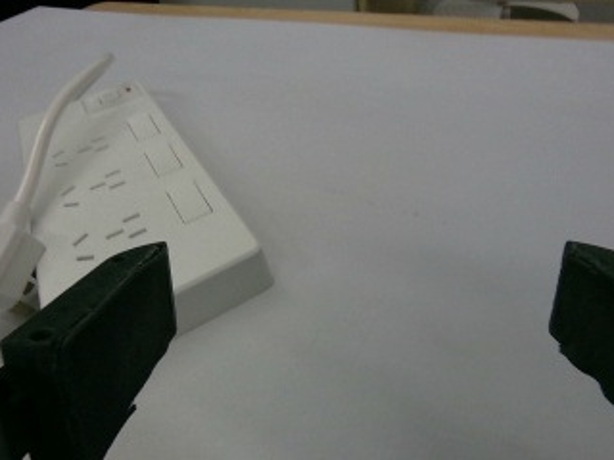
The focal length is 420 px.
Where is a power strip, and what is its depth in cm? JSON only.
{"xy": [129, 194], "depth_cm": 20.5}
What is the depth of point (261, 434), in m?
0.141
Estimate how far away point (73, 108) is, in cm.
28.3
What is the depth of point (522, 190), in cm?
21.1
